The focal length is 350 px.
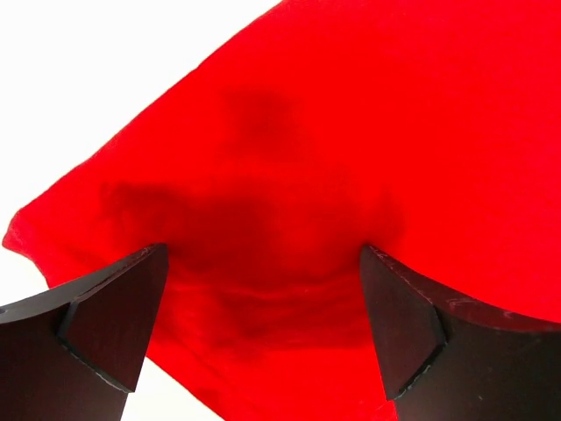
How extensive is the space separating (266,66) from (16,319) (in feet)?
0.34

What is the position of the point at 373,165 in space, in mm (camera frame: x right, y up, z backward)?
(39, 19, -136)

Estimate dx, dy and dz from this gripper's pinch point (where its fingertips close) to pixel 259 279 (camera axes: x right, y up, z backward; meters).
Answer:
(-0.001, -0.013, -0.005)

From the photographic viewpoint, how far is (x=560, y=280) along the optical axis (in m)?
0.15

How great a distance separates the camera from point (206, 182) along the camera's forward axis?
14.0 cm

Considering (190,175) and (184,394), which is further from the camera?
(184,394)

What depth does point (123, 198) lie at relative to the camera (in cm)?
14.4

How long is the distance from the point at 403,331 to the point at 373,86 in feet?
0.28

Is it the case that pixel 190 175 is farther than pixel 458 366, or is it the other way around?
pixel 190 175

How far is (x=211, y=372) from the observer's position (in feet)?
0.60

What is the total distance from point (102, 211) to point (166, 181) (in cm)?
3.4

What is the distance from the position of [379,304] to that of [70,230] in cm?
13.3

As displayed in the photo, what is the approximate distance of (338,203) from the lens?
0.14m

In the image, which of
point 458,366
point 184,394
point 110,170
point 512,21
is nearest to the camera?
point 458,366

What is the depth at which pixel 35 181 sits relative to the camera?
0.15 metres

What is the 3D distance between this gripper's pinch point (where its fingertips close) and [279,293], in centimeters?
2.2

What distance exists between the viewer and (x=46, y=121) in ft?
0.45

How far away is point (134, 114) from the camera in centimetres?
13.3

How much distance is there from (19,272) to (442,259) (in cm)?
19.9

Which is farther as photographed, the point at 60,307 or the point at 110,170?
the point at 110,170

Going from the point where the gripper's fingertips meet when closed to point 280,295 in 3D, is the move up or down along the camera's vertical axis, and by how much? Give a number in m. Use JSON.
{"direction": "down", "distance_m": 0.020}

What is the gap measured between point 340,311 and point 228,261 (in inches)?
2.27

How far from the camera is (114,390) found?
0.10 meters

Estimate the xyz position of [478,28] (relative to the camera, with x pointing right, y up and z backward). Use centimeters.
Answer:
(6.9, 6.3, -11.5)

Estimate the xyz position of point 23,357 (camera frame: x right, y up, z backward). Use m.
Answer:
(-0.049, -0.028, -0.066)

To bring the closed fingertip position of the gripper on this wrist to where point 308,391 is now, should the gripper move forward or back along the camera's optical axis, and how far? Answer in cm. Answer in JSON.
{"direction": "forward", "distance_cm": 3.4}

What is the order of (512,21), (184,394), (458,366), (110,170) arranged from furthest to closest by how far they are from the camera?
1. (184,394)
2. (110,170)
3. (512,21)
4. (458,366)
